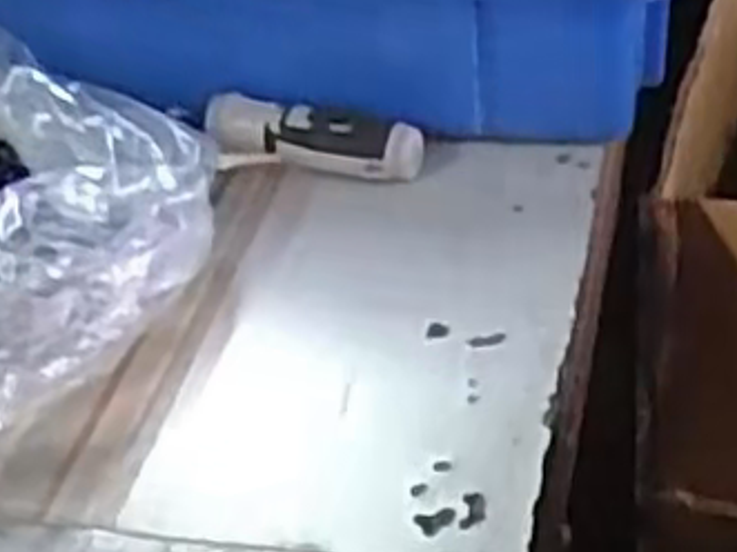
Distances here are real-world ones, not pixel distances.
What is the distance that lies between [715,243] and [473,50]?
14.4 centimetres

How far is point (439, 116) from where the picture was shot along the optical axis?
1.702 feet

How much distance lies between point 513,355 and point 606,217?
0.100m

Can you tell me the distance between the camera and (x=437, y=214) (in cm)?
49.0

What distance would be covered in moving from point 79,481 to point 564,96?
228 mm

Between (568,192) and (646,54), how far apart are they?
0.191ft

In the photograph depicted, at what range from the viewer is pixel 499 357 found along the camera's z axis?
1.321 feet

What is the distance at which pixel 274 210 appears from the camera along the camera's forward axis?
1.656 ft

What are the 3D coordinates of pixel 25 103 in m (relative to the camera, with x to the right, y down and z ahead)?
(-0.116, -0.059, 0.491)

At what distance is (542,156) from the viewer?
1.660 ft

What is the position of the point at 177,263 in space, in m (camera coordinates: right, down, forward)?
(-0.058, -0.004, 0.437)

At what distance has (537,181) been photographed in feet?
1.619

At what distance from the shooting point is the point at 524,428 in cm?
37.3

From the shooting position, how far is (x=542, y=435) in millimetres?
370

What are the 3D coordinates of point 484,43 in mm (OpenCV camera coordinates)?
(42, -83, 491)

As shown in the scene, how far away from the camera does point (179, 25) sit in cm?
51.7

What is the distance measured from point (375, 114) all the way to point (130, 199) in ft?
0.394
